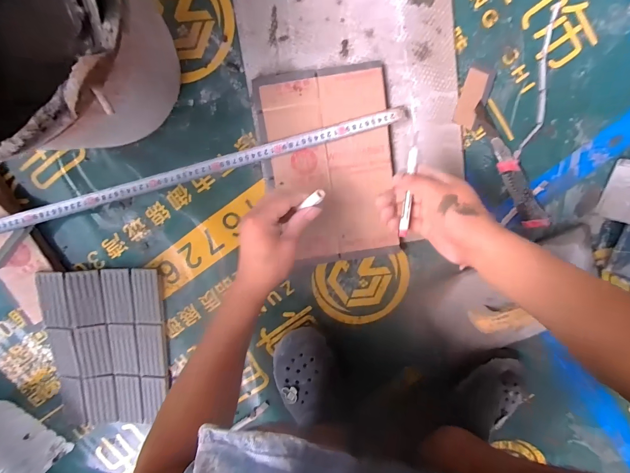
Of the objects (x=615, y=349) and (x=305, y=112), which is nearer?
(x=615, y=349)

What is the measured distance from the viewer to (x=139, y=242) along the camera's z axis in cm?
54.0

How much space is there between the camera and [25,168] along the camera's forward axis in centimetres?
50.8

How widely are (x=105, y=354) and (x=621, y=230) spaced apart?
0.90 m

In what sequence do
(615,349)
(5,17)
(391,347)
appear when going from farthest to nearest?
1. (391,347)
2. (5,17)
3. (615,349)

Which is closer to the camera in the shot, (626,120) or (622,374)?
(622,374)

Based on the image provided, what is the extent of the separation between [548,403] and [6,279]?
3.220 ft

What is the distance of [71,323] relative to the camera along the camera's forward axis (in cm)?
53.3

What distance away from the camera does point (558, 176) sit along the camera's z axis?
525mm

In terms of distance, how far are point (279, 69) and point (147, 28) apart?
196mm

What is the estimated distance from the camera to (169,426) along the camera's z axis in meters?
0.34

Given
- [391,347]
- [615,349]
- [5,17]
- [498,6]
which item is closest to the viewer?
[615,349]

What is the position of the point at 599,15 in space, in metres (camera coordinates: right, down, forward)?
(0.437, -0.339, 0.488)

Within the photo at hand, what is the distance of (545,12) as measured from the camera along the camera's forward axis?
484 millimetres

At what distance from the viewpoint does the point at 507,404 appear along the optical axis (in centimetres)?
53.8

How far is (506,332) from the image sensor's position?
554 millimetres

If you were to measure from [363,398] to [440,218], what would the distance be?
16.72 inches

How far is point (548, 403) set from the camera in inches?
23.88

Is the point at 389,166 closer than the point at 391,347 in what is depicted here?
Yes

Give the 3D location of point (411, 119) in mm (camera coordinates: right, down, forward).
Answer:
(153, -184, 502)

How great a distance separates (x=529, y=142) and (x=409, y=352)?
41.9cm

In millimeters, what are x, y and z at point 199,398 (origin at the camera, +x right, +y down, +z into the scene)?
(-129, 181, 355)

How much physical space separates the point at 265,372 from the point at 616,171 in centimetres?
67.9
